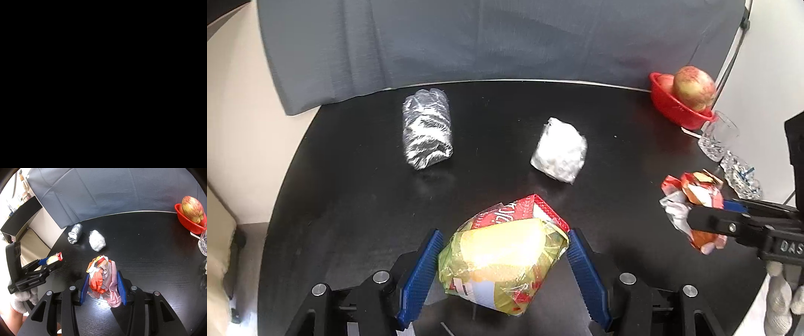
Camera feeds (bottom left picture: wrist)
Depth reading at the packet at <54, 259>? (Unit: centimetres) No need to be exact.
Answer:
Roughly 19 centimetres.
For this image, determine the depth of pixel <149, 216>. (Unit: centimetres) No need to be exact.
Answer:
Roughly 26 centimetres.
If you stretched a string from the packet at <54, 259> straight to pixel <167, 282>, how long would it be? (Unit: centimetres) No need to be exact.
Answer:
Roughly 28 centimetres.
What's the z-distance of pixel <167, 282> from the camera? (Unit: centimetres) No need to be exact.
Answer:
Roughly 12 centimetres.
In terms of distance to the camera, which is greater: pixel <96, 284> or pixel <87, 295>?
Answer:
Pixel <87, 295>.
Camera-to-pixel <109, 300> range? (Unit: centimetres) No need to be exact.
Answer:
Roughly 10 centimetres.
Determine whether pixel <124, 202> or pixel <155, 245> is closer to the camera.
Answer:
Pixel <155, 245>.
